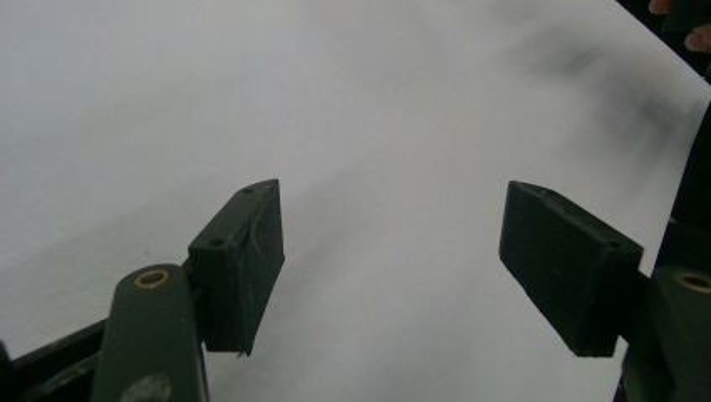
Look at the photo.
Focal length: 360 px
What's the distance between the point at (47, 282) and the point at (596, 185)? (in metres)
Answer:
0.308 metres.
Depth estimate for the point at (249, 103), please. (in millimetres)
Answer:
180 millimetres.
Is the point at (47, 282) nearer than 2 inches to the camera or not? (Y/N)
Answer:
N.
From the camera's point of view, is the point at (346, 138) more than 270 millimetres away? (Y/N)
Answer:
N.
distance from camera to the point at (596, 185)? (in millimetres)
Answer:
256 millimetres.
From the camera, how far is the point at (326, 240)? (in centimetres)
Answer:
16.2 centimetres.
